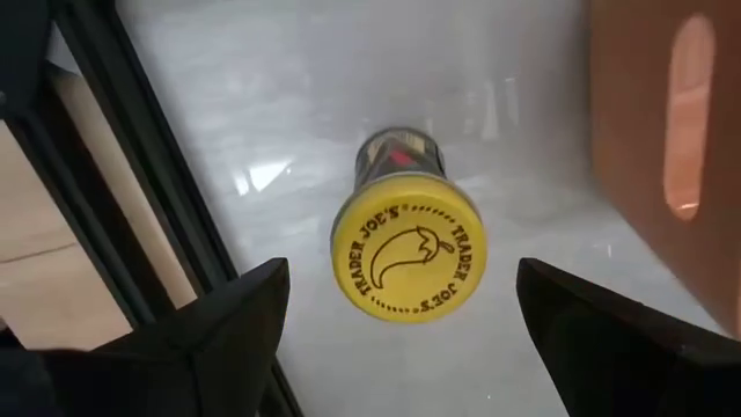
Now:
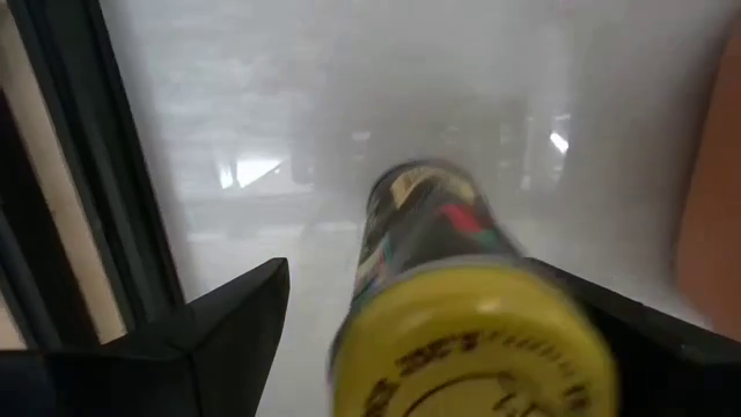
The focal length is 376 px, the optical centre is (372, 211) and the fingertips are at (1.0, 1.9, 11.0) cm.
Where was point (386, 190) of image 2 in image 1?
[364, 155]
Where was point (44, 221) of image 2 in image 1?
[126, 228]
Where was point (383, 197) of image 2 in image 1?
[364, 160]
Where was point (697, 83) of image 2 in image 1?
[579, 39]
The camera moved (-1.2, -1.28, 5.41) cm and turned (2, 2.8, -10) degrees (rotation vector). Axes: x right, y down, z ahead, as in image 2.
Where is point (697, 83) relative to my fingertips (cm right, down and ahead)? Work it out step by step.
In image 1: (579, 39)
Lens distortion: small
With the camera's turn undone = (579, 39) rotated by (-2, -2.8, 10) degrees = (577, 94)
Parallax in x = 577 - 697 = -120 px
Pixels from centre = 577 - 372 = 205 px
Depth = (focal length × move right - pixels from centre × move ahead) / parallax = (376 × (-1.2) - 205 × 5.41) / (-120) = (-451.2 - 1109.05) / (-120) = -1560.25 / (-120) = 13.0 cm
Right of the camera ≈ 11.4 cm
Down from the camera ≈ -4.5 cm
Offset = (right, down, depth) - fingertips = (11.4, -4.5, 13.0) - (1.0, 1.9, 11.0) = (10.4, -6.4, 2.0) cm
Between the fingers? no
